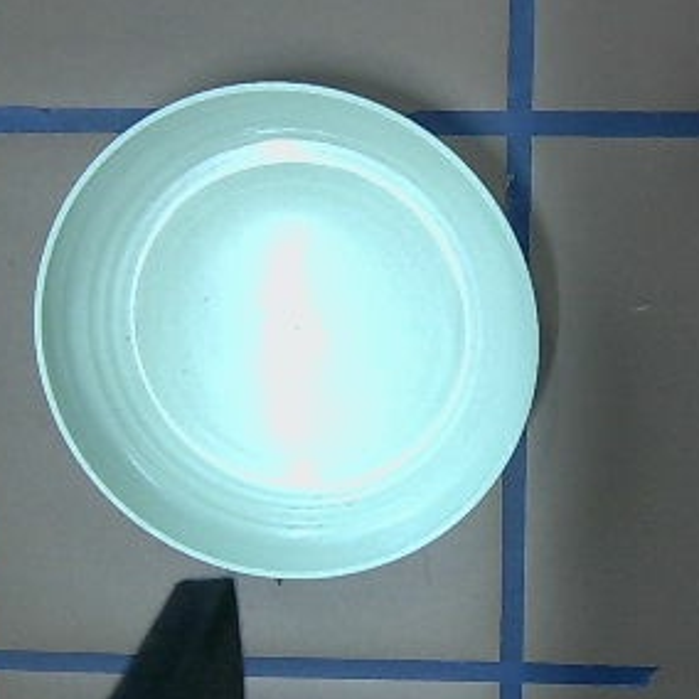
For the plate at (286, 328), the width is 0.20 meters.
The plate at (286, 328) sits 0.46 meters from the camera.
